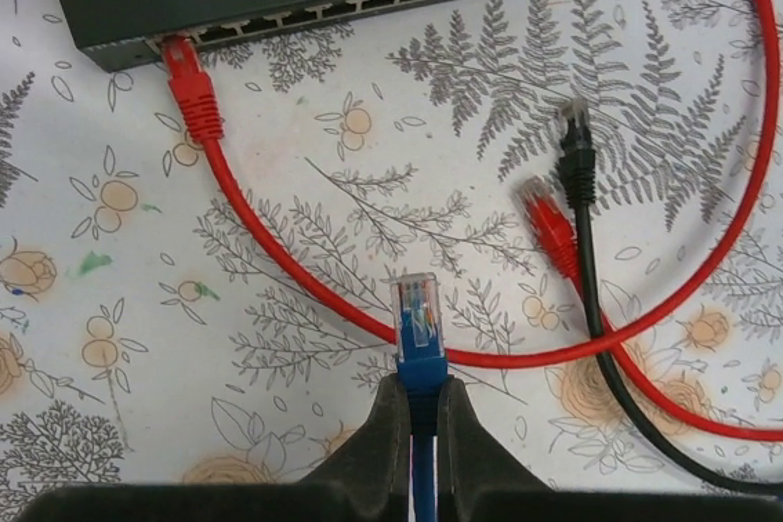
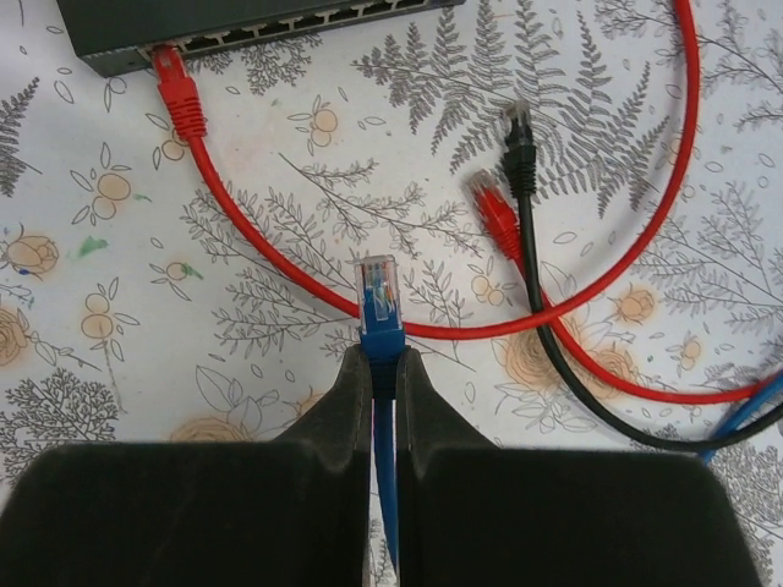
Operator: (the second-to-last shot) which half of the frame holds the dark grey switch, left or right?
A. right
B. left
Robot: B
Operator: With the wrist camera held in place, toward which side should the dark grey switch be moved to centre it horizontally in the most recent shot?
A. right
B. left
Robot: A
